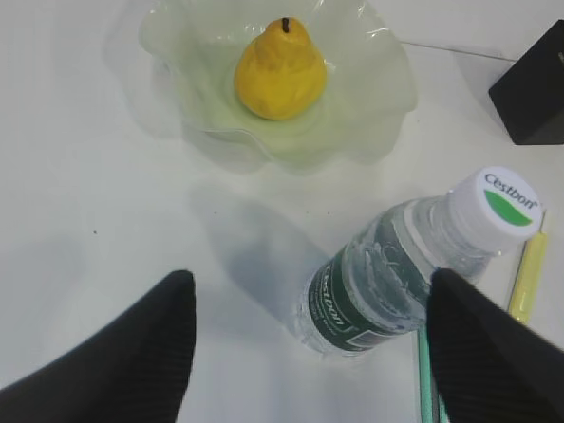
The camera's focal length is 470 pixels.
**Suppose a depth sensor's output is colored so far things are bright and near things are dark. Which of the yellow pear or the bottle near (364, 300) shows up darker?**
The bottle.

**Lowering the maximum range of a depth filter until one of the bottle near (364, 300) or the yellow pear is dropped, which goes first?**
The yellow pear.

